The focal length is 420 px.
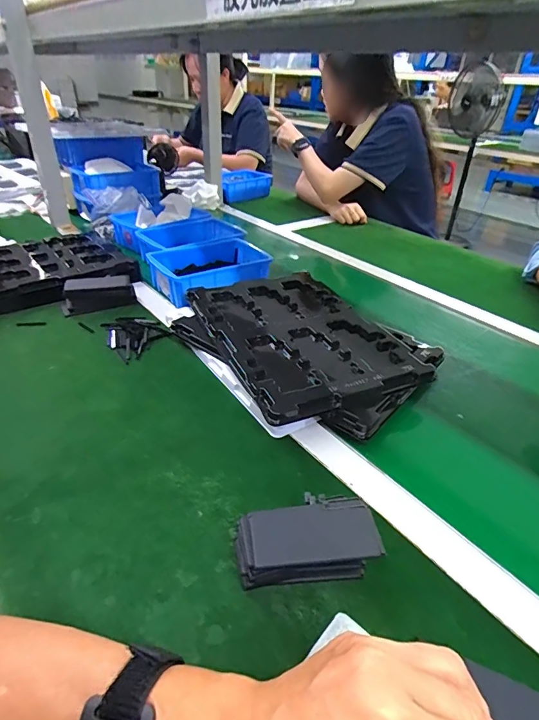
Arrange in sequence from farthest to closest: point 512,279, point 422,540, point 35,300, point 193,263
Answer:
1. point 512,279
2. point 193,263
3. point 35,300
4. point 422,540

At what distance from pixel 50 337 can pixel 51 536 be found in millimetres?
344

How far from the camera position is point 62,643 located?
245mm

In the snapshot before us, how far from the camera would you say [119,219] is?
959mm

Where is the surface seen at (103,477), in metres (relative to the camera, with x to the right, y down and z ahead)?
(-0.166, 0.118, 0.425)

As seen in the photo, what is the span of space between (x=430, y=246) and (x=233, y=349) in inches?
26.93

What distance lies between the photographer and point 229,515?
0.391 metres

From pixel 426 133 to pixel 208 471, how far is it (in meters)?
1.212

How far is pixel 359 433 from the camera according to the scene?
468 mm

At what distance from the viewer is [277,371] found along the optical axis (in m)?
0.519

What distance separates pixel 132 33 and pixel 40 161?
15.27 inches

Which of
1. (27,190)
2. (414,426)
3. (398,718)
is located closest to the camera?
(398,718)

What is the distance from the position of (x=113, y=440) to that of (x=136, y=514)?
0.349 ft

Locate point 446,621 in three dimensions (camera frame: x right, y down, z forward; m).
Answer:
(0.135, 0.199, 0.322)

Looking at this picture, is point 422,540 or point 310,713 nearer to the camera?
point 310,713

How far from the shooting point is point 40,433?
1.539 feet

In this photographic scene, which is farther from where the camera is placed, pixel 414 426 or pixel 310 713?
pixel 414 426

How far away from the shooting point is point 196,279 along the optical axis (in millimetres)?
705

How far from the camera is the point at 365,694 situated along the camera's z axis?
6.98 inches

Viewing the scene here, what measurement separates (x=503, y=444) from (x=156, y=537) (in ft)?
3.201

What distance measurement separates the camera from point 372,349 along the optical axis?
1.906ft

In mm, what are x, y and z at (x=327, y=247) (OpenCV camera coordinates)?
(137, -268, 1011)

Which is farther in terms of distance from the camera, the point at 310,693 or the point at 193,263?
the point at 193,263
